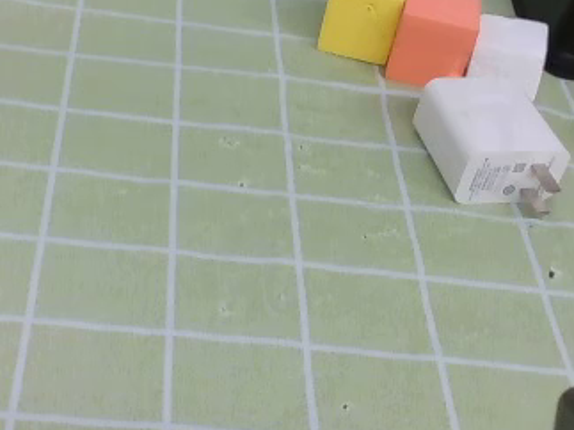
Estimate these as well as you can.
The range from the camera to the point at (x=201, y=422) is 13.8 inches.
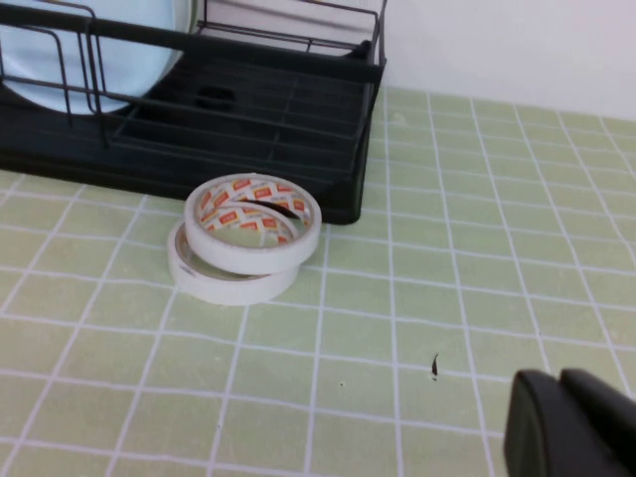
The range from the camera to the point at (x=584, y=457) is 3.4 inches.
